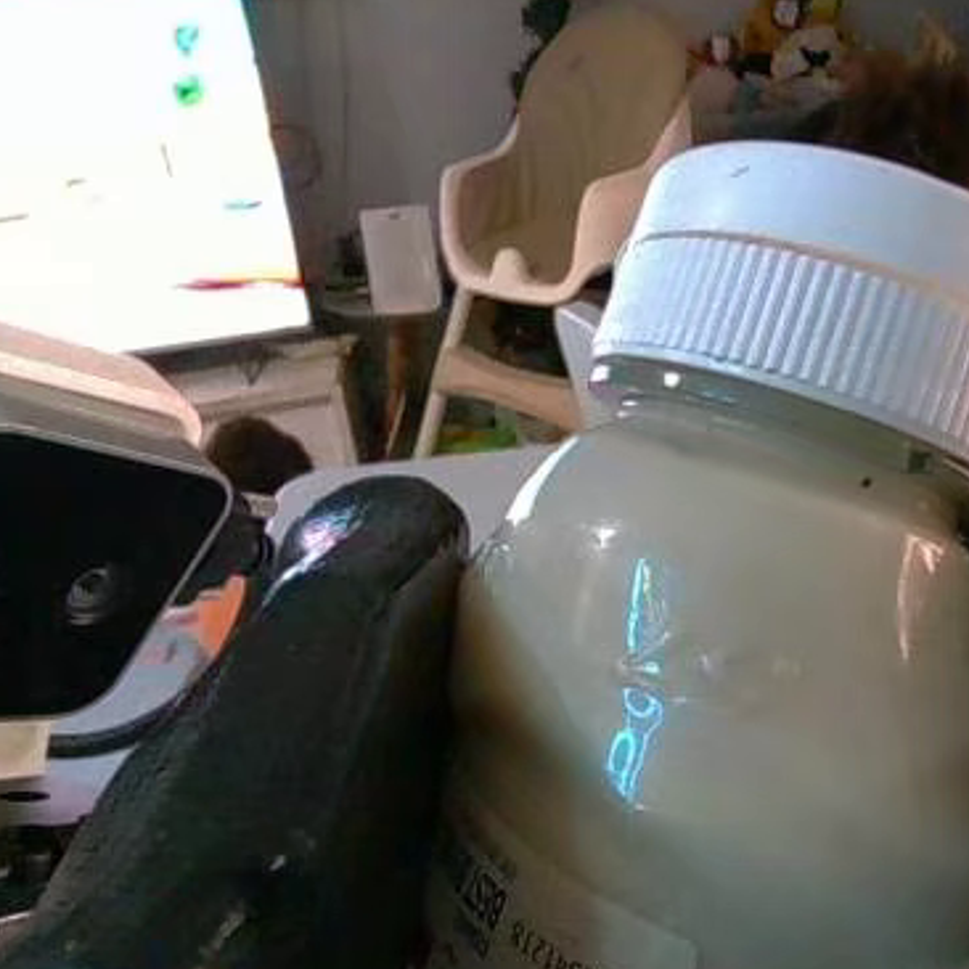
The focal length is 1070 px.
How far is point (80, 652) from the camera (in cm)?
14.5
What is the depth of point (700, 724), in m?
0.069
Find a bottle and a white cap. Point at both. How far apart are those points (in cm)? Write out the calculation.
Bottle: at (734, 872), depth ≈ 6.6 cm
White cap: at (845, 281), depth ≈ 7.4 cm
Gap across the image ≈ 3.9 cm
Depth gap = 7.4 - 6.6 = 0.8 cm
Straight-line distance = √(gap across the image² + depth gap²) = √(3.9² + 0.8²) = 4.0 cm
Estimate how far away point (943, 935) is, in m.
0.069
